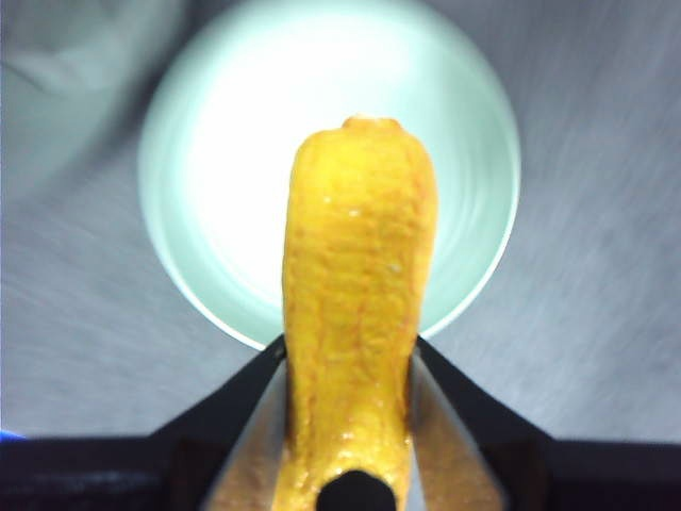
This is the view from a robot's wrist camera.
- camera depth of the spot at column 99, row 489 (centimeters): 5.3
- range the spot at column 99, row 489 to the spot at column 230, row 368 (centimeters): 25.3
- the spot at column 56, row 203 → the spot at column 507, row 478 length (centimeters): 27.3
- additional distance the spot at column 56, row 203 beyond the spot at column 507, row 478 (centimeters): 19.5
